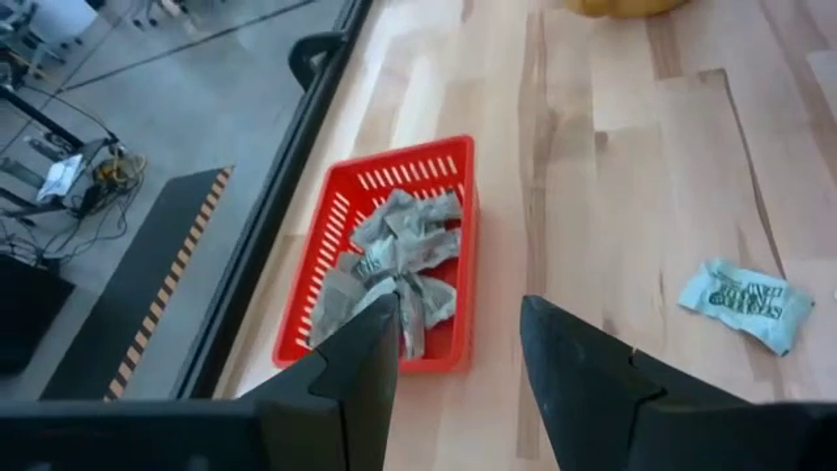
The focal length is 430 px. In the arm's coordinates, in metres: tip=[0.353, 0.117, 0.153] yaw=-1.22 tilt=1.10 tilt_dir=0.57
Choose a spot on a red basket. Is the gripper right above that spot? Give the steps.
Red basket: pixel (445, 177)
Going straight down, the gripper lands at: (554, 450)
Offset right in the image ≈ -0.035 m
Offset up in the image ≈ 0.170 m
Image right, in the arm's axes = (cos(yaw), sin(yaw)) = (cos(-1.22), sin(-1.22)) = (0.344, -0.939)
Image up, in the arm's axes = (-sin(yaw), cos(yaw)) = (0.939, 0.344)
Move = offset right × image right + offset up × image up = -0.035 × (0.344, -0.939) + 0.170 × (0.939, 0.344) = (0.148, 0.091) m
Goal = tip + move = (0.353, 0.117) + (0.148, 0.091) = (0.501, 0.208) m
Length of the move = √(0.148² + 0.091²) = 0.174 m
Lined up (within 0.02 m)? 0.174 ≥ 0.02, so no
